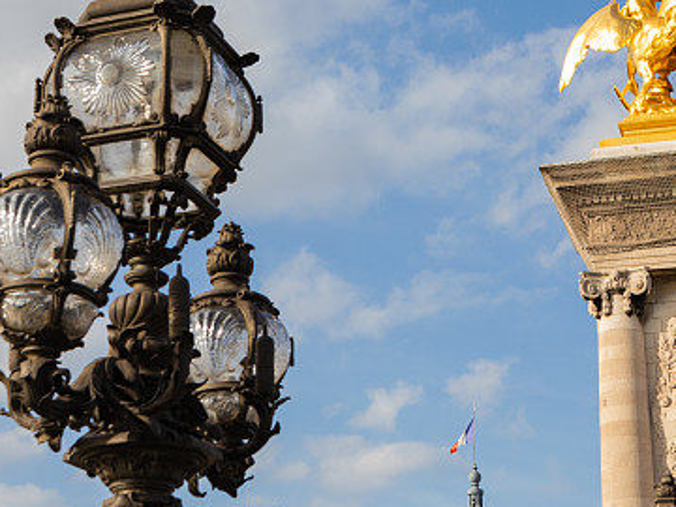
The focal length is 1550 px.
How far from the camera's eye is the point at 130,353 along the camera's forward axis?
6.93 m

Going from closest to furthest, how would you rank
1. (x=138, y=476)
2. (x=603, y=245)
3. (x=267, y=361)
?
(x=138, y=476)
(x=267, y=361)
(x=603, y=245)

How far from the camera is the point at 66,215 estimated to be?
6855mm

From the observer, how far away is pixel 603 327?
23456mm

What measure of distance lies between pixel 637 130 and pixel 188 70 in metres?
17.7

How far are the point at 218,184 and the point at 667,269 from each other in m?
16.2

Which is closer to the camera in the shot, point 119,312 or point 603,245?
point 119,312

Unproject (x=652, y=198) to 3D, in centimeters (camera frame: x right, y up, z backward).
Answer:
(483, 85, -2366)

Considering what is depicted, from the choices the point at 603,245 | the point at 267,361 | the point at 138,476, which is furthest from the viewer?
the point at 603,245

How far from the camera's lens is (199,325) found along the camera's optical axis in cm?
849

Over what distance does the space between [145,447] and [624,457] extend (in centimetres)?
1679

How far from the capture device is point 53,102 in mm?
7322

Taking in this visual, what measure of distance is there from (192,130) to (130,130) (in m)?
0.32

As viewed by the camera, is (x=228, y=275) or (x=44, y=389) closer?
(x=44, y=389)

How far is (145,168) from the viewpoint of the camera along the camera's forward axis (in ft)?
26.1

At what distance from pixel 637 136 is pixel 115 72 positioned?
697 inches

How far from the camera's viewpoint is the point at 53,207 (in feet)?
22.6

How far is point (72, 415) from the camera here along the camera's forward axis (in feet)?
22.6

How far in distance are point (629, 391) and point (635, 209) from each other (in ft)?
9.48

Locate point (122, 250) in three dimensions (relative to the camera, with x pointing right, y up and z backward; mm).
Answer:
(-986, 11, -7172)

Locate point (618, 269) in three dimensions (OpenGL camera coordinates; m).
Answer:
(4.31, -0.24, -23.64)

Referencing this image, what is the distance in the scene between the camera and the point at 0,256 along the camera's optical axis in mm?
6915
